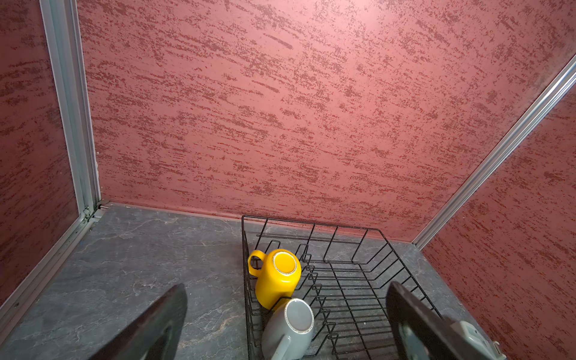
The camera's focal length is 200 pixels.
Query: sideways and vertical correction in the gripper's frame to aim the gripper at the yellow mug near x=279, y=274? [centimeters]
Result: Shift 1.3 cm left and 24.2 cm down.
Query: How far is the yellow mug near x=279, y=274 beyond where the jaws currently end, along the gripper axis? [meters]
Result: 0.207 m or so.
